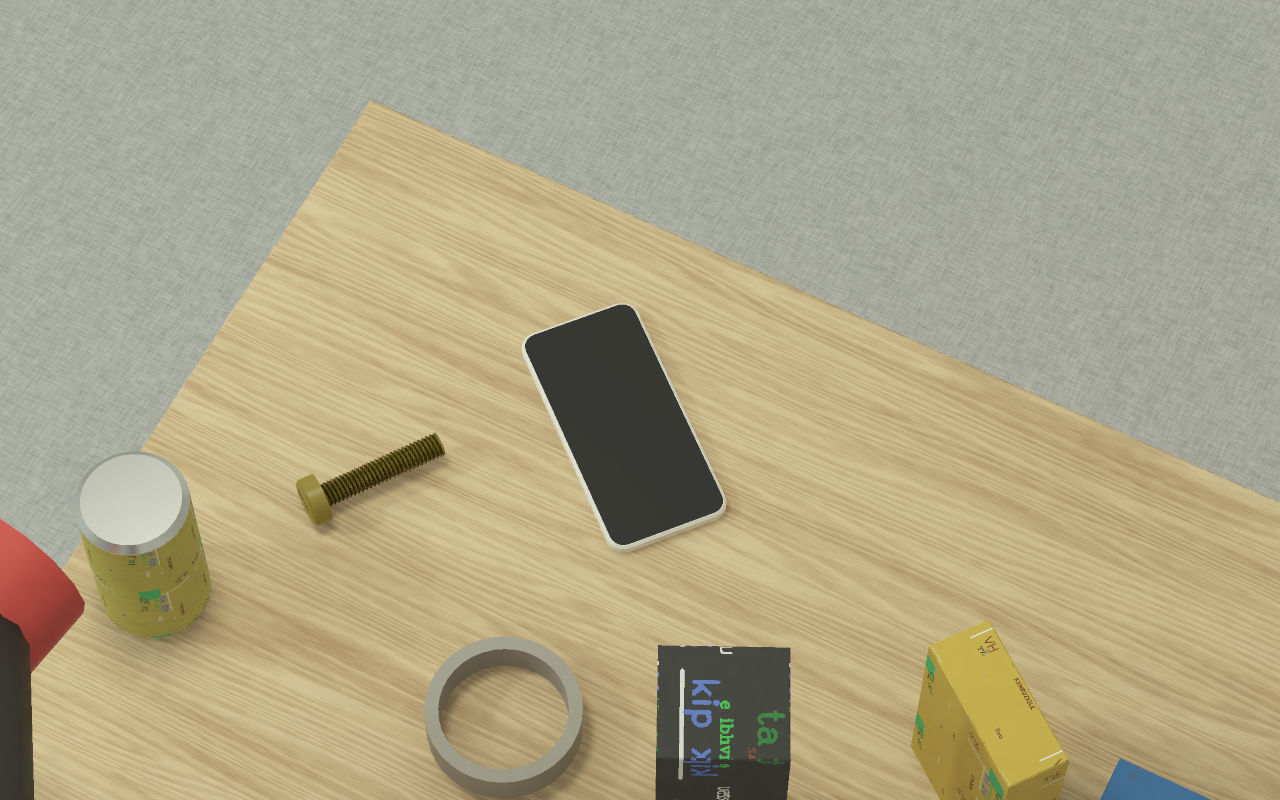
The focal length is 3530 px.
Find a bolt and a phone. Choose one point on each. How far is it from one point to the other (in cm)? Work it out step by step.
Bolt: pixel (364, 477), depth ≈ 212.7 cm
Phone: pixel (623, 427), depth ≈ 215.7 cm
Gap across the image ≈ 15.9 cm
Depth gap = 215.7 - 212.7 = 3.0 cm
Distance = √(gap across the image² + depth gap²) = √(15.9² + 3.0²) = 16.2 cm
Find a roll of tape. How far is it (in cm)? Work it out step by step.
Location: (490, 658)
Edges: (425, 717), (582, 717)
Apparent size = 582 - 425 = 157 px
True size ≈ 9.1 cm
Depth = focal length · true size / apparent size = 3530 · 9.1 / 157 = 204.6 cm
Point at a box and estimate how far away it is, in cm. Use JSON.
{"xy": [983, 724], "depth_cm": 191.7}
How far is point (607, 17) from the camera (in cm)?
343.0
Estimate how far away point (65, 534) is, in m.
3.163
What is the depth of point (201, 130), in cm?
336.7
